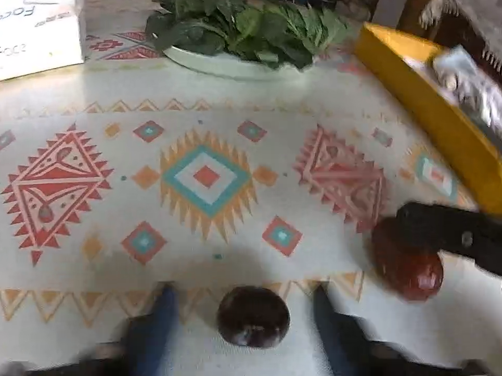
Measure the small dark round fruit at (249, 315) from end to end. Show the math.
Actual size ≈ 2.8 cm
Endpoints: (218, 311), (290, 322)
Apparent size = √((290 - 218)² + (322 - 311)²) = 73 px
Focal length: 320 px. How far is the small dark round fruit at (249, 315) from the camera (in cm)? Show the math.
Distance = focal length × actual size / apparent size = 320 × 2.8 / 73 = 12.3 cm
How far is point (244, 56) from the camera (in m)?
0.256
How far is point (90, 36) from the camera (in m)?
0.305
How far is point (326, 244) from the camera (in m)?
0.166
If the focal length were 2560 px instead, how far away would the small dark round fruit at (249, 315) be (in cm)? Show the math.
Distance = focal length × actual size / apparent size = 2560 × 2.8 / 73 = 98.2 cm
